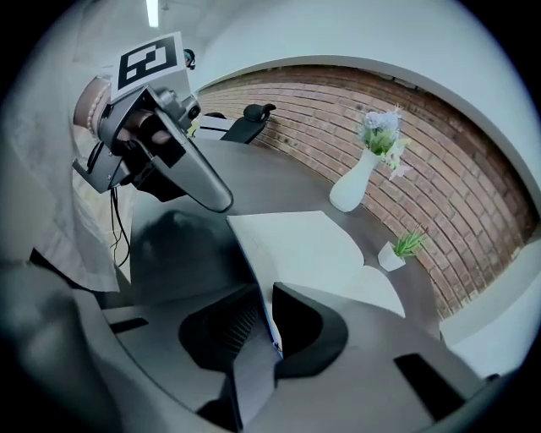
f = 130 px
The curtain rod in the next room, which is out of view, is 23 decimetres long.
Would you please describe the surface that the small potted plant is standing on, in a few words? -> A dark grey tabletop
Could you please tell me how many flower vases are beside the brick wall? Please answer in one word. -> One
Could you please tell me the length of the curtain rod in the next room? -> The curtain rod in the next room is 23 decimetres long.
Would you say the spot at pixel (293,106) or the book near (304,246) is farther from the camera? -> the spot at pixel (293,106)
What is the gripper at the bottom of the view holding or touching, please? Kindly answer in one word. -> Book
